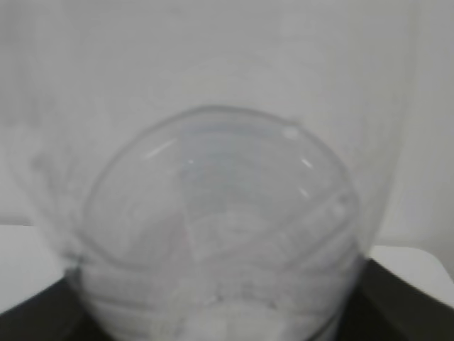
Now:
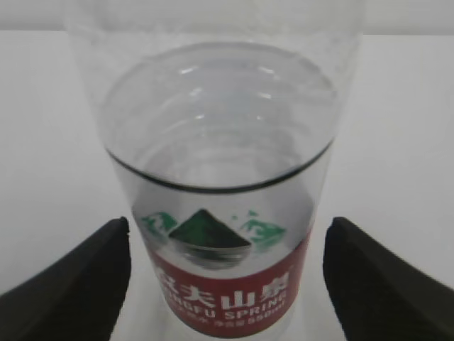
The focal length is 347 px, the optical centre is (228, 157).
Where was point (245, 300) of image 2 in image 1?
out of view
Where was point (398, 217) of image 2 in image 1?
out of view
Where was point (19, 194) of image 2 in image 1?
out of view
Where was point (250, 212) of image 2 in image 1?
out of view
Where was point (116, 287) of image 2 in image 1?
on the gripper
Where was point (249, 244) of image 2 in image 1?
moved
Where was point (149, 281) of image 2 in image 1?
out of view
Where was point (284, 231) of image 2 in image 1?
moved
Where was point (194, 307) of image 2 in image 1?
out of view
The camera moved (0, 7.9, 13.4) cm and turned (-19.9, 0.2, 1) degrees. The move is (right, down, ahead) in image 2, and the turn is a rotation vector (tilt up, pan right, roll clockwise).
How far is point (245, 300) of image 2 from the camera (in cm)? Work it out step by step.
Match in image 1: out of view, so can't triangulate
Depth ≈ 11.3 cm
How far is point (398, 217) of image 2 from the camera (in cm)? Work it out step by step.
Match in image 1: out of view, so can't triangulate
Depth ≈ 21.1 cm
